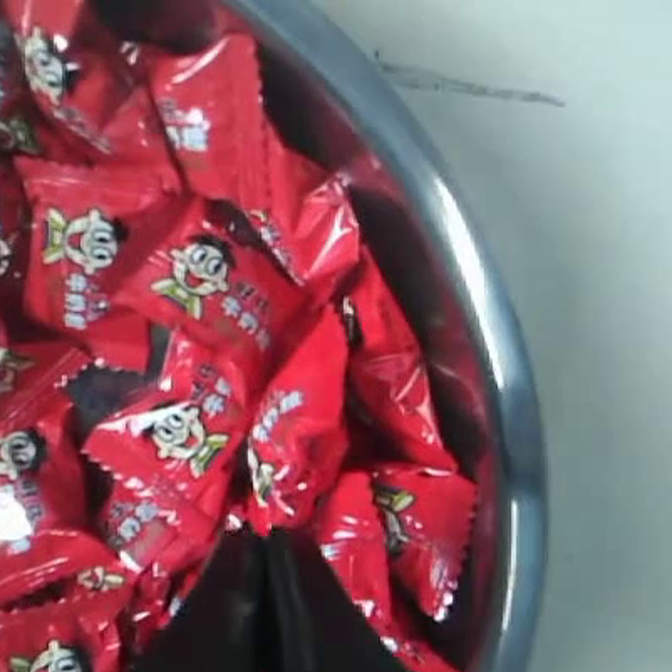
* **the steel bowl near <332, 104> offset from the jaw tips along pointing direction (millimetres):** 41
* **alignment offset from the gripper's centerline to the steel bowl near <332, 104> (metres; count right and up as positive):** [+0.012, +0.065]
